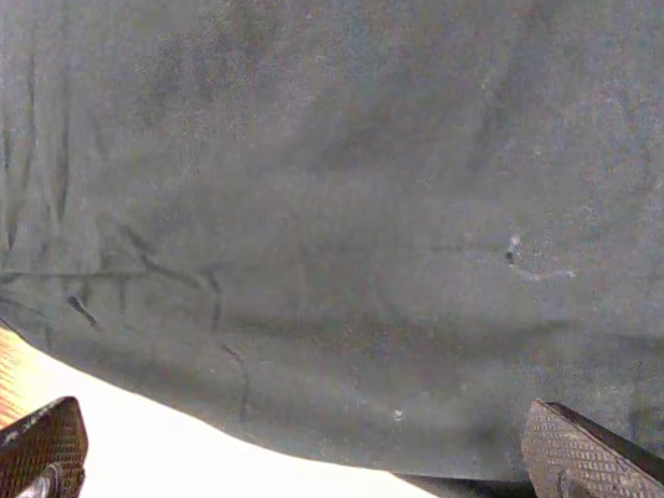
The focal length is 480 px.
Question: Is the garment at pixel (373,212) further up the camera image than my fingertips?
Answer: Yes.

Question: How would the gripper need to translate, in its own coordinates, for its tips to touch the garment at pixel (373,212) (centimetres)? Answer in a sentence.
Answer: My fingers reach the garment once I move 2.3 centimeters to the right, 0.5 centimeters up and 10.8 centimeters forward.

